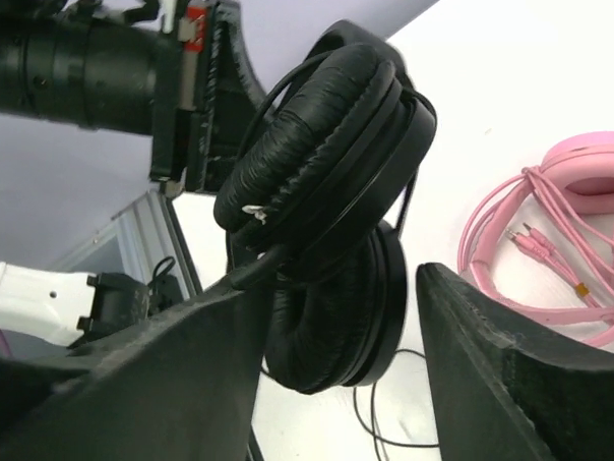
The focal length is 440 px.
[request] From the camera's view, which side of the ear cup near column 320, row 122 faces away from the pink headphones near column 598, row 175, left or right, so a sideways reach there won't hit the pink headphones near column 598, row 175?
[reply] left
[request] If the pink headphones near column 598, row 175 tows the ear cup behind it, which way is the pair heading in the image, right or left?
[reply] right
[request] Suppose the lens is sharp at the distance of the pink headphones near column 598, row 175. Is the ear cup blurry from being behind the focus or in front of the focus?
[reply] in front of the focus
